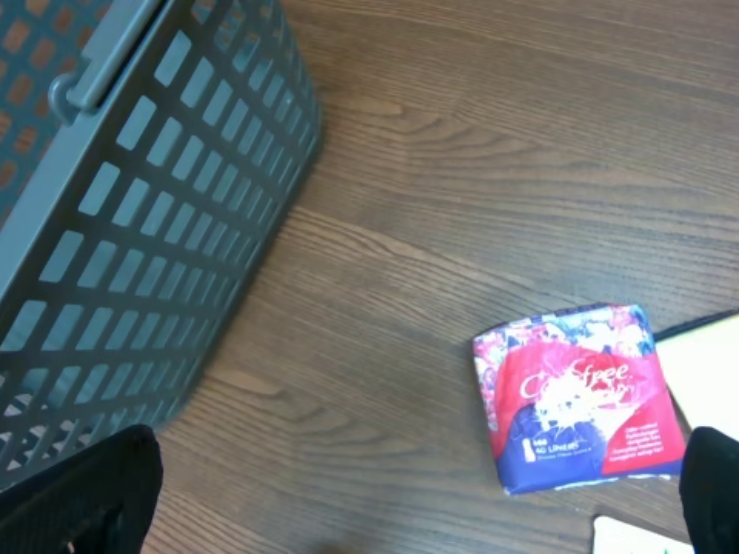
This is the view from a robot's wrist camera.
Input: Ignoring left-right and up-down, how far ahead of the fingers along the gripper's axis is the packet?
Output: roughly 0.212 m
Input: Relative to where the hand is now, is the packet left or right?
Output: right
